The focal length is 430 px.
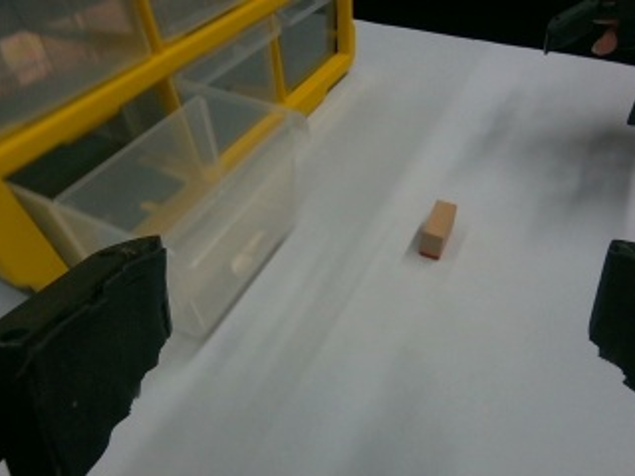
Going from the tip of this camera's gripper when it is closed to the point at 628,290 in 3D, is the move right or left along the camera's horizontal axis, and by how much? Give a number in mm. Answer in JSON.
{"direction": "right", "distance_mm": 42}

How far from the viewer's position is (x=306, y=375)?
24.6 cm

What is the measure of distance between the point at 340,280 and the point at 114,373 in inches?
8.88

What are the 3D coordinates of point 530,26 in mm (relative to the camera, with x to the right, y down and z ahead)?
(290, -287, 567)

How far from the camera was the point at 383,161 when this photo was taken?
0.378 m

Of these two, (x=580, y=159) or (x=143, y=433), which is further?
(x=580, y=159)

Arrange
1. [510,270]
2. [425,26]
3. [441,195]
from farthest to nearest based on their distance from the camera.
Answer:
[425,26], [441,195], [510,270]

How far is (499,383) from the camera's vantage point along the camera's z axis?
237mm

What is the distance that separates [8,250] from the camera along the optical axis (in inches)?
8.63

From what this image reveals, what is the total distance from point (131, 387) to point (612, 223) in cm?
35.1

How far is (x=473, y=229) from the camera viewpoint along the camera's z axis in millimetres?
319

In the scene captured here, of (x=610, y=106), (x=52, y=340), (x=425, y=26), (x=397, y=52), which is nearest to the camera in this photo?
(x=52, y=340)

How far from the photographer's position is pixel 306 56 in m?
0.424

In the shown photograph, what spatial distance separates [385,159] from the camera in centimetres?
38.1

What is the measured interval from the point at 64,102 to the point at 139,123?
55mm

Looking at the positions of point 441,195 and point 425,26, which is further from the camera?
point 425,26

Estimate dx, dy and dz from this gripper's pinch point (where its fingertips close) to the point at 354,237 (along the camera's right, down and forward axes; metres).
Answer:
(0.012, -0.008, 0.206)

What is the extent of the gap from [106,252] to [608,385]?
0.265 metres

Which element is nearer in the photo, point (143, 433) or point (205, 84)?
point (143, 433)

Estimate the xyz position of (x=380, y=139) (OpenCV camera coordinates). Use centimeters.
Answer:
(5.9, -9.2, 40.2)

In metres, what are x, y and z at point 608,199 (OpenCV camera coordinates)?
(0.233, -0.031, 0.332)

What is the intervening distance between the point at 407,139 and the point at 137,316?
0.357 m

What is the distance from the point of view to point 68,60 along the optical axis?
0.738ft

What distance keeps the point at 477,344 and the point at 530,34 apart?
1.639 ft

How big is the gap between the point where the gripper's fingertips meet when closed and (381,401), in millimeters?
148

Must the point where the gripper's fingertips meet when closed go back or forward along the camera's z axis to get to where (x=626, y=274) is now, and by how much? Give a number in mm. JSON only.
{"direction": "back", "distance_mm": 37}

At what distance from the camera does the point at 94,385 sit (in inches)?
2.66
